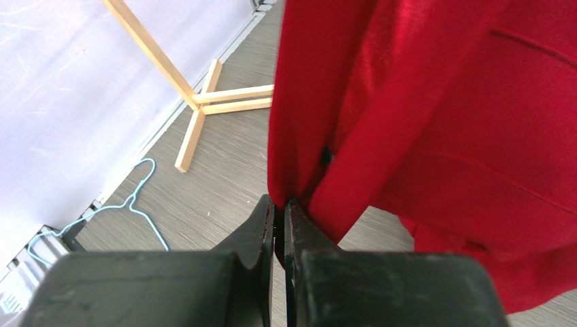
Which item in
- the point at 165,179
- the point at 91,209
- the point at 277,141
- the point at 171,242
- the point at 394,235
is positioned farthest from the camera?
the point at 91,209

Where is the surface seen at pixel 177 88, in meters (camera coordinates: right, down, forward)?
(-0.190, -0.139, 0.521)

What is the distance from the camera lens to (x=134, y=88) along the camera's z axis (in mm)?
621

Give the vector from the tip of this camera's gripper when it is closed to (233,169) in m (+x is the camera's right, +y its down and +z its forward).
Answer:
(-0.084, -0.013, 0.355)

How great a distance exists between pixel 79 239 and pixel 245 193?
0.330 m

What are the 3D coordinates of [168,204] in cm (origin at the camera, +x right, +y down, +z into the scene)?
(-20.2, 6.4, 51.0)

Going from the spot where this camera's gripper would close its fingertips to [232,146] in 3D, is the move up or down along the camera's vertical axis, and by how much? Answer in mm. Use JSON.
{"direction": "up", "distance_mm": 55}

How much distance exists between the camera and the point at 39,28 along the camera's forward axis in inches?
18.10

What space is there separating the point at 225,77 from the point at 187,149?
0.198 meters

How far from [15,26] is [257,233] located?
57.2cm

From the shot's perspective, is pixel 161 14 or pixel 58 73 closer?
pixel 58 73

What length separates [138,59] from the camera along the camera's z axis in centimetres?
60.4

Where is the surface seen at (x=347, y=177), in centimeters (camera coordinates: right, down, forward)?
(2.4, 0.4, 11.6)

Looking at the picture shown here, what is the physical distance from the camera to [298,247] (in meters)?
0.082

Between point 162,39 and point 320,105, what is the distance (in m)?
0.636

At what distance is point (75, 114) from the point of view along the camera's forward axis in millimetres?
548

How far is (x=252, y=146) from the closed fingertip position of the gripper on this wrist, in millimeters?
376

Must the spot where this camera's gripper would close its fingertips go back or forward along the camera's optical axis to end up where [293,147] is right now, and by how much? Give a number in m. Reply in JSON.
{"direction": "back", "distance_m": 0.029}

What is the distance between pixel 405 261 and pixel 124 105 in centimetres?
69.6

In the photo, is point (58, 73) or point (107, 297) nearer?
point (107, 297)

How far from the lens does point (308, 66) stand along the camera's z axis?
106mm

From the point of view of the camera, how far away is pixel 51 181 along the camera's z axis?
0.557 m

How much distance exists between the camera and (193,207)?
19.29 inches

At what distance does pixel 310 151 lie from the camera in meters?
0.126

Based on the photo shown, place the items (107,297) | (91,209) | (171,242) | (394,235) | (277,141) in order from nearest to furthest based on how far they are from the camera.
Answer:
(107,297), (277,141), (394,235), (171,242), (91,209)

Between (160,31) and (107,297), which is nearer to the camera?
(107,297)

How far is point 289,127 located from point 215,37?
2.354 feet
